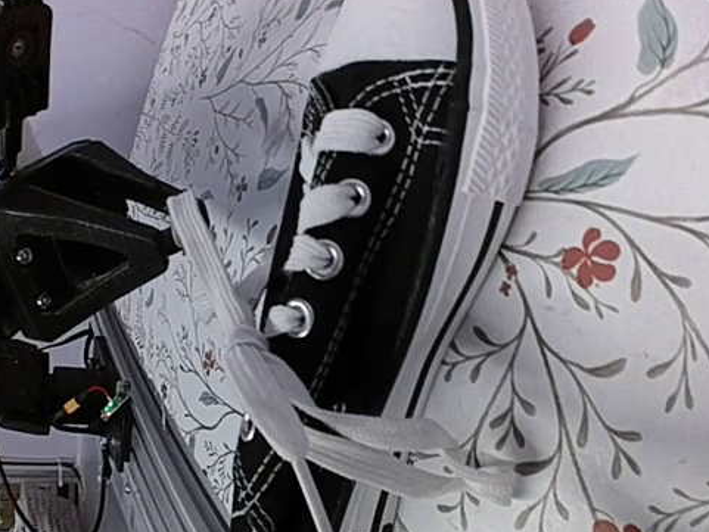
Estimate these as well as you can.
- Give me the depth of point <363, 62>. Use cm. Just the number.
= 12.8
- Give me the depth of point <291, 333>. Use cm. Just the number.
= 12.4
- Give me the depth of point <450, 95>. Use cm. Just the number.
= 11.5
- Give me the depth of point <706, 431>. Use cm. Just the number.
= 8.5
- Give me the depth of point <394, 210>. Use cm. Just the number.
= 12.7
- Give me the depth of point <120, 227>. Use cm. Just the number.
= 16.8
